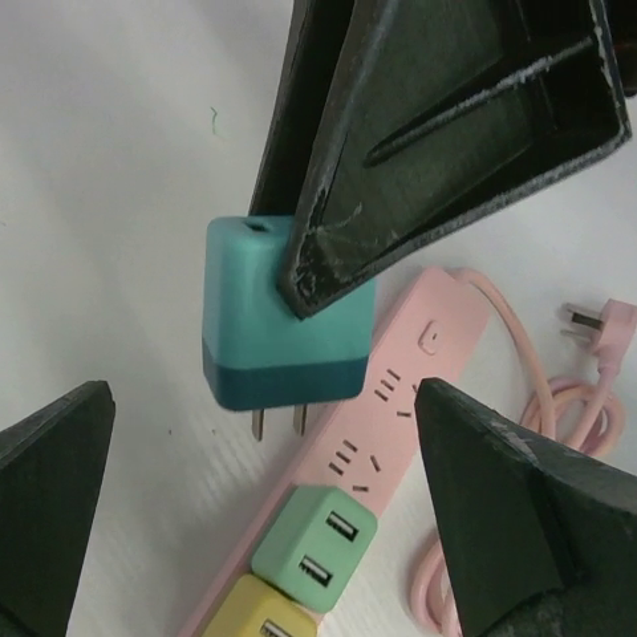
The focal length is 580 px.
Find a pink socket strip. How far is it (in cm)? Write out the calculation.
Location: (354, 457)
Opposite edges: (301, 446), (388, 503)
Apparent size = √((388 - 301)² + (503 - 446)²) = 104 px
Physical size ≈ 4.7 cm
Distance from the camera = focal length · physical size / apparent size = 580 · 4.7 / 104 = 26.2 cm
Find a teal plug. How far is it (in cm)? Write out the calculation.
Location: (319, 536)
Opposite edges: (285, 593), (347, 495)
Apparent size = √((347 - 285)² + (593 - 495)²) = 116 px
Physical size ≈ 3.9 cm
Distance from the camera = focal length · physical size / apparent size = 580 · 3.9 / 116 = 19.5 cm
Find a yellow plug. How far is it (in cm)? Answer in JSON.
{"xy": [252, 596], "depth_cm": 19.3}
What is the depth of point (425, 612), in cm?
27.5
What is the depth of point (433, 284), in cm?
30.0
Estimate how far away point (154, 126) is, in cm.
30.5
